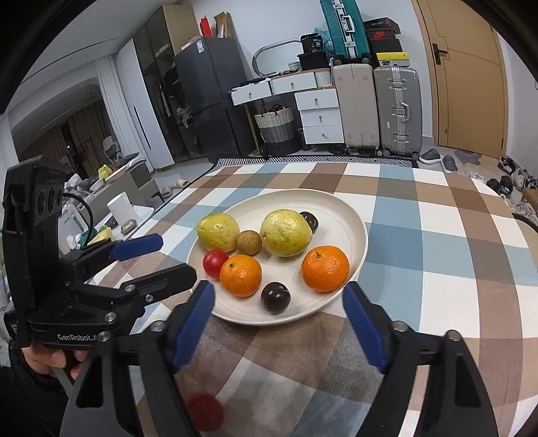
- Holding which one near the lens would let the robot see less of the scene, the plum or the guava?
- the guava
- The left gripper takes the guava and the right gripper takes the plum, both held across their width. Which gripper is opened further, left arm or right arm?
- left arm
